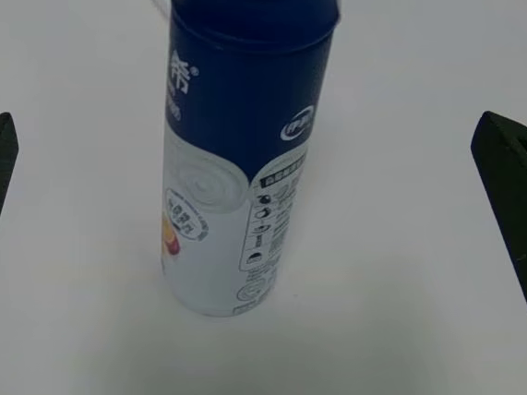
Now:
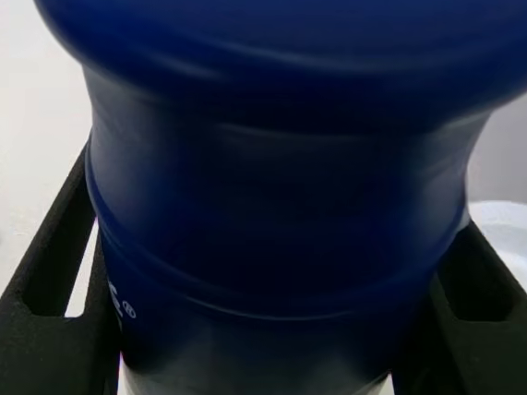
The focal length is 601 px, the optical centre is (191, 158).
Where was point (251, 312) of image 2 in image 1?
on the gripper
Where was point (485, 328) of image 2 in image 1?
on the gripper
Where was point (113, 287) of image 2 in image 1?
on the gripper
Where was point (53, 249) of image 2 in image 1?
on the gripper
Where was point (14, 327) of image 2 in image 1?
on the gripper
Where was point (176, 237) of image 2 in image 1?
on the gripper
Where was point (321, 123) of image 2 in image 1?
on the gripper
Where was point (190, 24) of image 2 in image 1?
on the gripper
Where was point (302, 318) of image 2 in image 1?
on the gripper
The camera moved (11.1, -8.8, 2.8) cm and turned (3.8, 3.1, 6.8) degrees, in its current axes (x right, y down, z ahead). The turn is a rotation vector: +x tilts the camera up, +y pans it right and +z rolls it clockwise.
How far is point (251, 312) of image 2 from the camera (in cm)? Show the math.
In image 1: it moves with the camera, so can't triangulate
Estimated depth ≈ 7.7 cm
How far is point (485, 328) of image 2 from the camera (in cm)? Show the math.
In image 1: it moves with the camera, so can't triangulate
Estimated depth ≈ 8.3 cm
